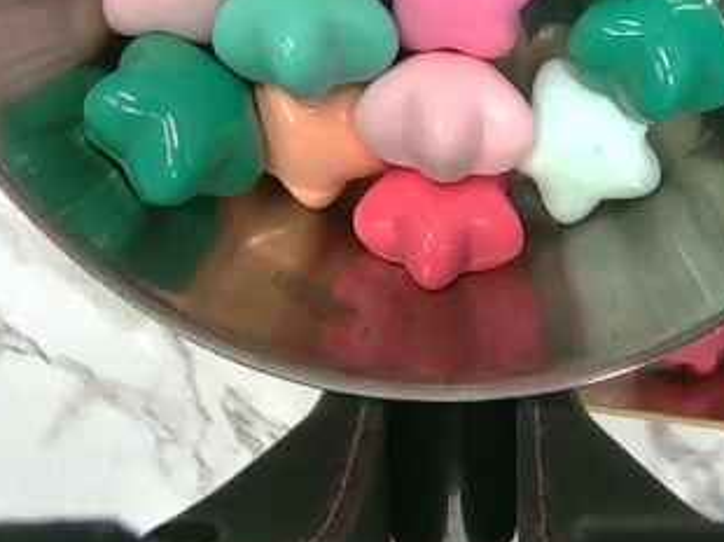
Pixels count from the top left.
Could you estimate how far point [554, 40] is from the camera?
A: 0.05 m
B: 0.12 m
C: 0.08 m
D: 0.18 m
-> B
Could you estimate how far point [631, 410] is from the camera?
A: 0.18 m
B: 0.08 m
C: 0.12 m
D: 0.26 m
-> D
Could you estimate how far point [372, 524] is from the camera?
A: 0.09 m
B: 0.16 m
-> A
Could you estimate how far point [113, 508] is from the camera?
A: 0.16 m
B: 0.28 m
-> B
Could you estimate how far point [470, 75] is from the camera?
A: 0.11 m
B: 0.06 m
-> A
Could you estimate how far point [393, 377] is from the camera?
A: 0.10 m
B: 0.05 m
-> A
